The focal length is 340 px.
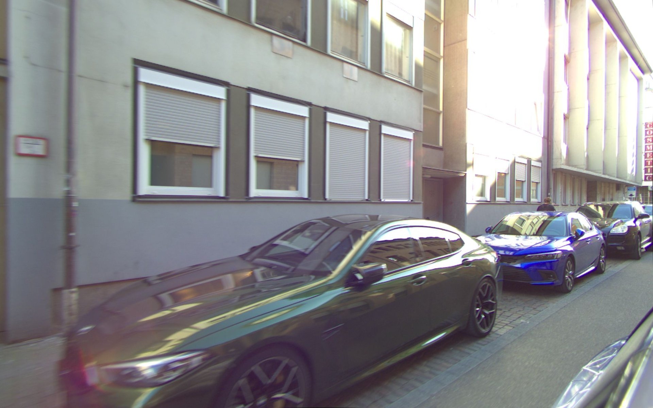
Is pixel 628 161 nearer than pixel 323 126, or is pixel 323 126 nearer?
pixel 323 126

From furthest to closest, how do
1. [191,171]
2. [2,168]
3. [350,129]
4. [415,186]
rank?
1. [415,186]
2. [350,129]
3. [191,171]
4. [2,168]

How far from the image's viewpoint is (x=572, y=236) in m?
6.37

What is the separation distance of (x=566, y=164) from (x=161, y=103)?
1626cm

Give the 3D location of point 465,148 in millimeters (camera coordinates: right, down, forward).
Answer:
(4264, -1490, 10014)

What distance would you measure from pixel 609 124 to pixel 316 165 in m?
24.3

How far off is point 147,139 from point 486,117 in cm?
985

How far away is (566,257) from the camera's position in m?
5.82

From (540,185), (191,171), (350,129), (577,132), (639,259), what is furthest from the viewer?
(577,132)

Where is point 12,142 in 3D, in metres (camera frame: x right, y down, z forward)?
(-3.25, -0.59, 3.55)

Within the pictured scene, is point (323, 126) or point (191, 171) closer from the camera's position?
point (191, 171)

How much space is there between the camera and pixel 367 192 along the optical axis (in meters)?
7.17

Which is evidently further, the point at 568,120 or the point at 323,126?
the point at 568,120

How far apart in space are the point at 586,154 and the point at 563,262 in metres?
14.4

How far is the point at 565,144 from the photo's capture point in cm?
1568

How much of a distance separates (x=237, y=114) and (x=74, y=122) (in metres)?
2.09

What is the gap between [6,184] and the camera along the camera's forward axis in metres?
3.56

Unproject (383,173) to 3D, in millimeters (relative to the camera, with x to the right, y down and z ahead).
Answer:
(1360, -561, 7502)

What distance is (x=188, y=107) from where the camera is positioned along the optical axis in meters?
4.78

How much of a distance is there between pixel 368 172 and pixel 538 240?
3369 mm

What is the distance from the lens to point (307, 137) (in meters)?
6.16

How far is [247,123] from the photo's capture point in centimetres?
531

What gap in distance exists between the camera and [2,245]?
3.54m
